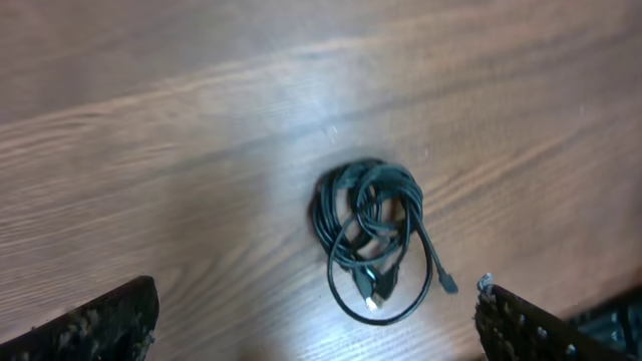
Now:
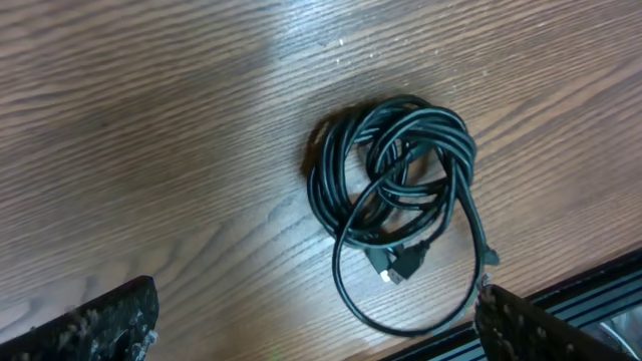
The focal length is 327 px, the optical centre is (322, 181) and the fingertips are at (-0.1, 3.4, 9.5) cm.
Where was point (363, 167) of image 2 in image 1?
[350, 209]
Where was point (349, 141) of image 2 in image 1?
[337, 185]
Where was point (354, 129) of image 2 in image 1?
[339, 177]
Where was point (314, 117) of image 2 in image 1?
[317, 173]
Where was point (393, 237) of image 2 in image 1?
[372, 258]
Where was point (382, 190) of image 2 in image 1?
[364, 223]
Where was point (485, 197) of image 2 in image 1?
[442, 242]
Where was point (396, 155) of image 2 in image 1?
[370, 196]
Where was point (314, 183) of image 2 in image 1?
[316, 214]
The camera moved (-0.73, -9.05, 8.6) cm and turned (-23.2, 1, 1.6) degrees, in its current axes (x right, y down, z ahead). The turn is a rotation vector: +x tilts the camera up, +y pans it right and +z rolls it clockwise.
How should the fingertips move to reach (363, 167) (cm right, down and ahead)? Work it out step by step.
Same point in image 1: (350, 209)
Lens distortion: small
With the camera's turn undone = (350, 209) rotated by (23.2, -1, -1.6) degrees = (344, 72)
Shift in y = 72 - 167 = -95 px
Pixels from centre = 72 - 181 = -109 px
Depth = (focal length * move down - pixels from centre * move ahead) / shift = (327 * (-9.05) - (-109) * 8.6) / (-95) = (-2959.35 - (-937.4)) / (-95) = -2021.95 / (-95) = 21.3 cm
Right of the camera = (x - centre x) * depth / focal length = (363 - 322) * 21.3 / 327 = 2.7 cm
Down from the camera = (y - centre y) * depth / focal length = (167 - 181) * 21.3 / 327 = -0.9 cm
Offset = (right, down, depth) - fingertips = (2.7, -0.9, 21.3) - (-0.1, 3.4, 9.5) = (2.8, -4.3, 11.8) cm
Between the fingers? no
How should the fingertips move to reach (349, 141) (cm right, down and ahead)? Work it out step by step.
Same point in image 1: (337, 185)
Lens distortion: small
With the camera's turn undone = (337, 185) rotated by (23.2, -1, -1.6) degrees = (330, 45)
Shift in y = 45 - 141 = -96 px
Pixels from centre = 45 - 181 = -136 px
Depth = (focal length * move down - pixels from centre * move ahead) / shift = (327 * (-9.05) - (-136) * 8.6) / (-96) = (-2959.35 - (-1169.6)) / (-96) = -1789.75 / (-96) = 18.6 cm
Right of the camera = (x - centre x) * depth / focal length = (349 - 322) * 18.6 / 327 = 1.5 cm
Down from the camera = (y - centre y) * depth / focal length = (141 - 181) * 18.6 / 327 = -2.3 cm
Offset = (right, down, depth) - fingertips = (1.5, -2.3, 18.6) - (-0.1, 3.4, 9.5) = (1.6, -5.7, 9.1) cm
Between the fingers? no
